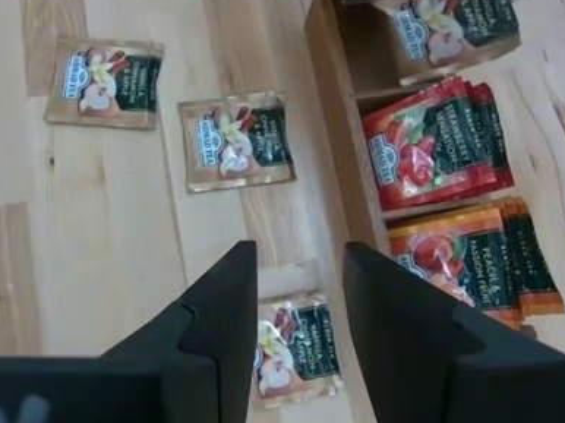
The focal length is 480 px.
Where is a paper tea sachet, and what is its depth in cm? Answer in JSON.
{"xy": [109, 69], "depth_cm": 33.4}
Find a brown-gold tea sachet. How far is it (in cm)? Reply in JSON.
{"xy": [297, 372], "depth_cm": 29.7}
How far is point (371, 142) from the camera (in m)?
0.31
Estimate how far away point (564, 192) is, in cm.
34.8
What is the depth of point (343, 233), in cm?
32.7
